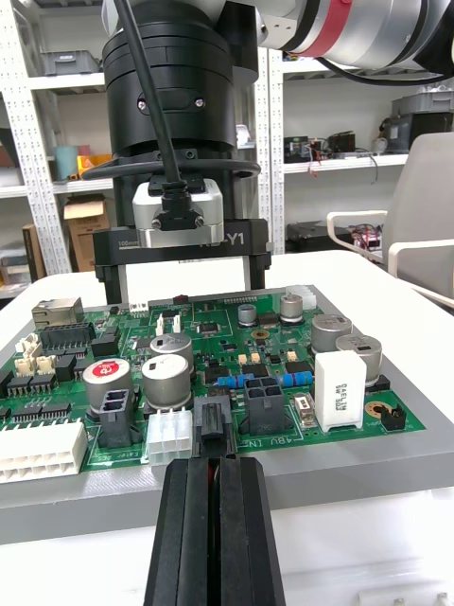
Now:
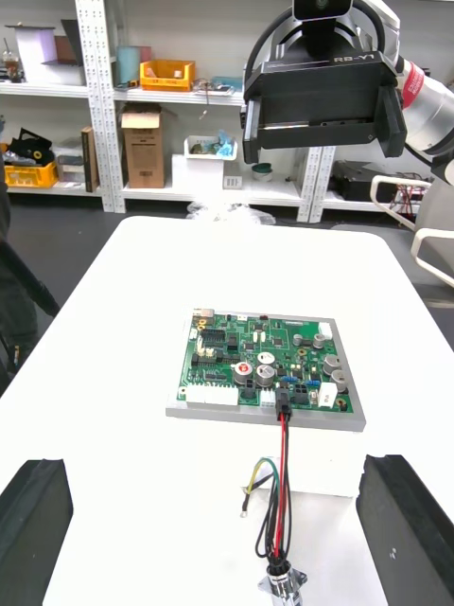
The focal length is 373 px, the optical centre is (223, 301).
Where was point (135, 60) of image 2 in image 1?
[74, 156]
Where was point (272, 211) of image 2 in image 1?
hidden
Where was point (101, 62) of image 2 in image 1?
[37, 160]
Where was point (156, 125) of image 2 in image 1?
[100, 212]
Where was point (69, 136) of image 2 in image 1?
[13, 239]
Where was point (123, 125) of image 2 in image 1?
[66, 216]
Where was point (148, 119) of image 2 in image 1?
[92, 208]
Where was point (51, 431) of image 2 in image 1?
out of view
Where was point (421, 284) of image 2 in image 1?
hidden
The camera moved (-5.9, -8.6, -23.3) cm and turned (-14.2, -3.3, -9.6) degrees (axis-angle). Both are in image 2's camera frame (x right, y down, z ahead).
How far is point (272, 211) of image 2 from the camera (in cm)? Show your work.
Match in image 1: hidden, so can't triangulate
Estimated depth ≈ 275.4 cm
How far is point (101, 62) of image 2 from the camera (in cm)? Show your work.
Match in image 1: (37, 160)
Lens distortion: small
With the camera's turn undone = (37, 160) rotated by (14.2, 3.3, 9.6) degrees = (75, 14)
Parallax in y = 14 - 62 = -48 px
Pixels from centre = 14 - 301 = -287 px
Depth = (focal length · move down - pixels from centre · move ahead) / parallax = (373 · (-8.6) - (-287) · (-23.3)) / (-48) = (-3207.8 - 6687.1) / (-48) = -9894.9 / (-48) = 206.1 cm
